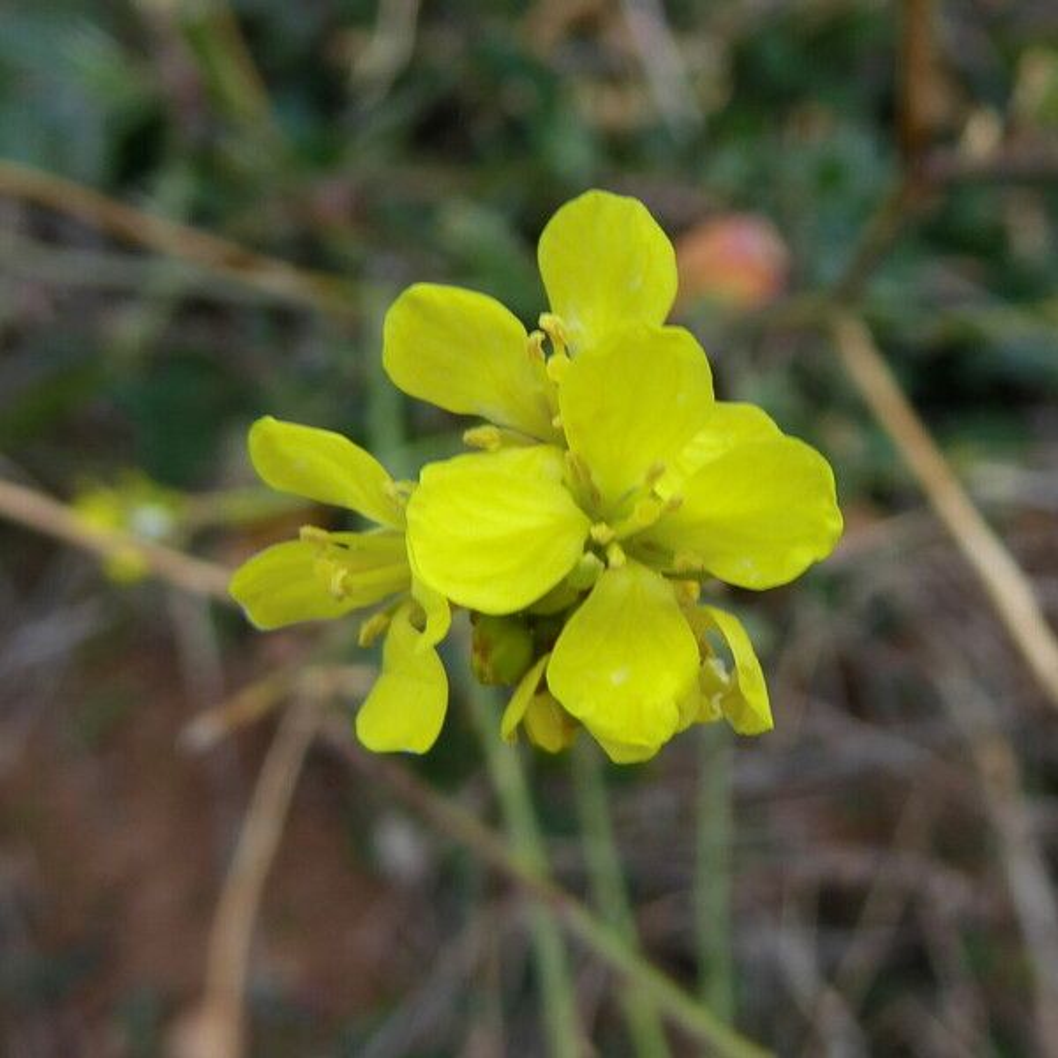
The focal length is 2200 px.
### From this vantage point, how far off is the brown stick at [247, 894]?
The brown stick at [247, 894] sits about 16.9 cm away.

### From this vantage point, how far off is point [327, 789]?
Point [327, 789] sits about 24.1 cm away.

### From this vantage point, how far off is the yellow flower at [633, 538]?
The yellow flower at [633, 538] sits about 11.9 cm away.

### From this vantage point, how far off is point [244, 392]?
Point [244, 392] sits about 23.3 cm away.

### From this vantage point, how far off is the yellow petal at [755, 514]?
The yellow petal at [755, 514] sits about 11.3 cm away.

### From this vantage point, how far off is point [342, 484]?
Point [342, 484] sits about 11.8 cm away.

